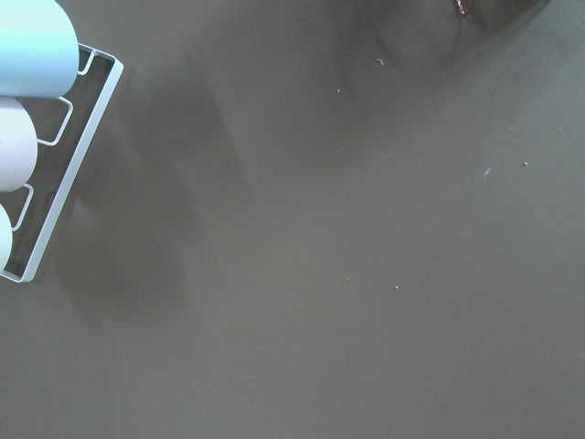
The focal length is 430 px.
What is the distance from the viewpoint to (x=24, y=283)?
15.87 inches

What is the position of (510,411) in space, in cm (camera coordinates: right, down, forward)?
(17.9, 15.6, 34.9)

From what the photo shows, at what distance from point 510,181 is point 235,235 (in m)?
0.245

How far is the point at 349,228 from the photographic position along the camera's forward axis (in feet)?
1.235

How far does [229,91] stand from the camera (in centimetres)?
40.0

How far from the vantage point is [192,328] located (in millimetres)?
382

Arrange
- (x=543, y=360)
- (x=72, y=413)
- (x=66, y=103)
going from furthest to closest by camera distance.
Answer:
(x=66, y=103) → (x=72, y=413) → (x=543, y=360)

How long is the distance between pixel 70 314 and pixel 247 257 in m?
0.174

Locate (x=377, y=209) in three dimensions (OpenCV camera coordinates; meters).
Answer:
(0.075, -0.011, 0.375)

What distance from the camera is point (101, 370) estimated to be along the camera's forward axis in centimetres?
38.7

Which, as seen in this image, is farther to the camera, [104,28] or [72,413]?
[104,28]

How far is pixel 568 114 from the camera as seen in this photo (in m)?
0.367

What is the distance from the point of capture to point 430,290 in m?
0.364

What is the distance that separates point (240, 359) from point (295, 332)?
0.178 ft

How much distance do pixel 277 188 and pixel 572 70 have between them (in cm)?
27.9

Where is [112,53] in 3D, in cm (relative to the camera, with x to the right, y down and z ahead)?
(-17.6, -16.5, 41.6)

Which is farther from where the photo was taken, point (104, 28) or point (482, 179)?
point (104, 28)

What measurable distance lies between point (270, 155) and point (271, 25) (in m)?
0.125

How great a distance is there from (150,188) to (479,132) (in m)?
0.302

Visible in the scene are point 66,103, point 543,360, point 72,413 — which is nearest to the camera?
point 543,360

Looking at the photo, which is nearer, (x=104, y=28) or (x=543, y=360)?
(x=543, y=360)

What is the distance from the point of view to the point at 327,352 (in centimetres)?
36.8

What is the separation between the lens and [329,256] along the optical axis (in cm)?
37.6
